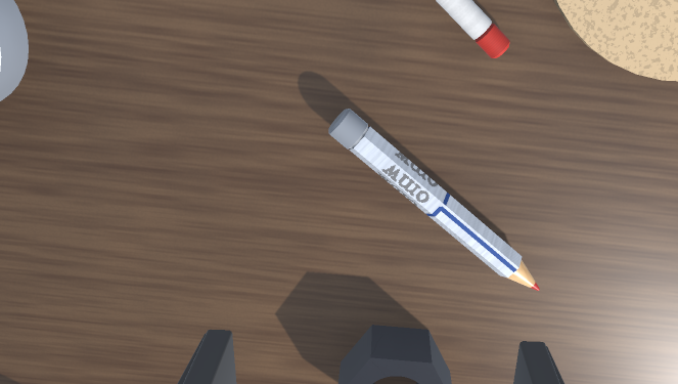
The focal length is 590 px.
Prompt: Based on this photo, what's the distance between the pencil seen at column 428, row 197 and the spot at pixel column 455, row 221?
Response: ~0.5 inches.

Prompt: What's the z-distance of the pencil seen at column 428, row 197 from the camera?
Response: ~7.8 inches.

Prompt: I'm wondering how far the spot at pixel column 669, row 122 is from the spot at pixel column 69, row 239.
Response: ~8.6 inches.

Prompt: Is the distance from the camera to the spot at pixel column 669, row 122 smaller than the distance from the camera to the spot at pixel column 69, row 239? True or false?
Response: True.

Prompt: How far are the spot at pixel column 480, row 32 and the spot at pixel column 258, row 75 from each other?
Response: ~2.9 inches.

